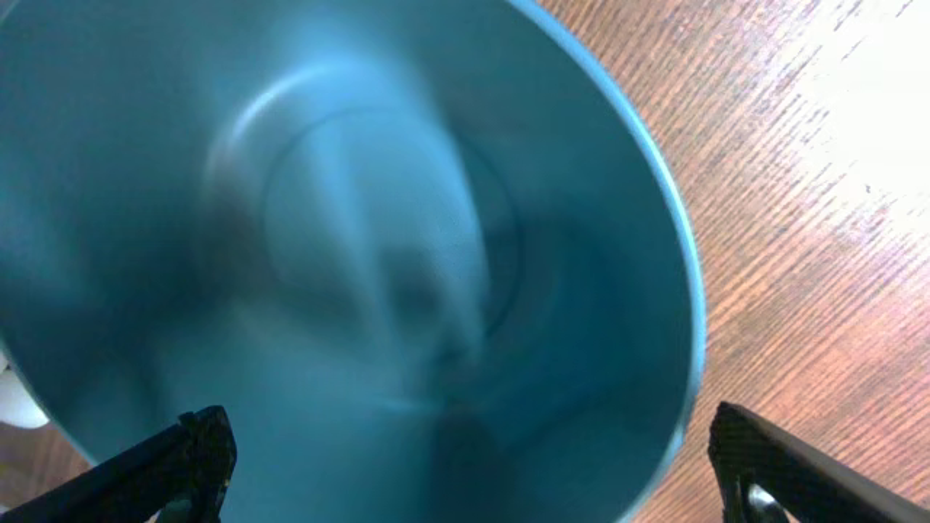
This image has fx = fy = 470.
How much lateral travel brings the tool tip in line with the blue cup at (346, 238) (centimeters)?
Probably 4.0 cm left.

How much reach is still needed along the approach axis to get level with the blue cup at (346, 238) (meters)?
Around 0.080 m forward.

